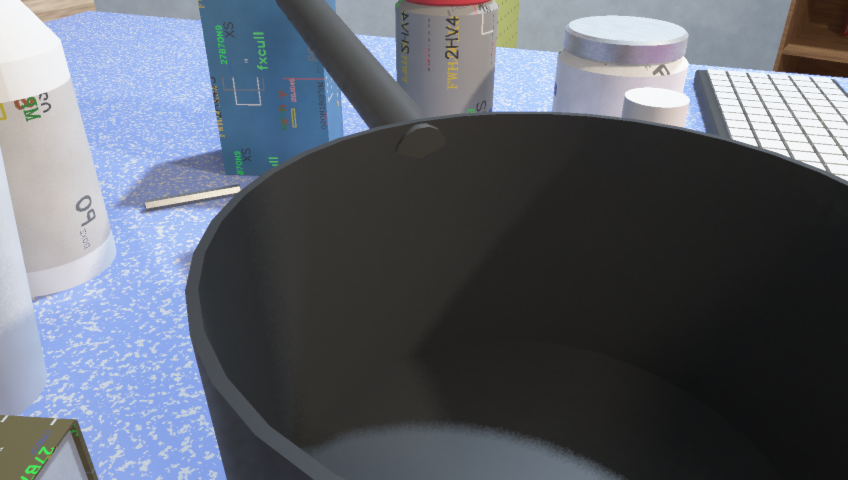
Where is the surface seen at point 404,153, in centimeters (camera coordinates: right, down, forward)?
(-0.8, -3.3, 25.7)

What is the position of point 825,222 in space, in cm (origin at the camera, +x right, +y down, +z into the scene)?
(13.0, -0.6, 21.6)

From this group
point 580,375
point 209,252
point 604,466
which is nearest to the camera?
point 209,252

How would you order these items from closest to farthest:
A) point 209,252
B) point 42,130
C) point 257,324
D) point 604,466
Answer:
1. point 209,252
2. point 257,324
3. point 604,466
4. point 42,130

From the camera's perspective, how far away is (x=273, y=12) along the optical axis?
16.79 inches

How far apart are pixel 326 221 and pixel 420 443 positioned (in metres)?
0.095

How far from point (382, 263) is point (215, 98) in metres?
0.246

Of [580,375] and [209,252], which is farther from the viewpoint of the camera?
[580,375]

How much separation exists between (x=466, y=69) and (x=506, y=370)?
243 mm

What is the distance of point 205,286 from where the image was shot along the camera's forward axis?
167 mm

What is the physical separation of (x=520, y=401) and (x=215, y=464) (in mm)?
125

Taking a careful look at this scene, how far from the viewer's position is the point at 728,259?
0.253 m

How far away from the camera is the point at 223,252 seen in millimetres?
187

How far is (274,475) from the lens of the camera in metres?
0.120

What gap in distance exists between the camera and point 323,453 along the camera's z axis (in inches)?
10.10

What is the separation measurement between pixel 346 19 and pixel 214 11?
226.6 centimetres

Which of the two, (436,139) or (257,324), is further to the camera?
(436,139)

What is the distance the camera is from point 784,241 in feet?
0.760

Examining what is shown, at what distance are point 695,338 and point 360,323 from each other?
0.139 metres

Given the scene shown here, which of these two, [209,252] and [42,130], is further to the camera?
[42,130]

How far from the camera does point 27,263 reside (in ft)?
1.126

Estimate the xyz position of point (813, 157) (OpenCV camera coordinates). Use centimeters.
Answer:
(27.8, -5.9, 47.5)

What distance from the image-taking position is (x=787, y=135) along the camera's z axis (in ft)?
1.680
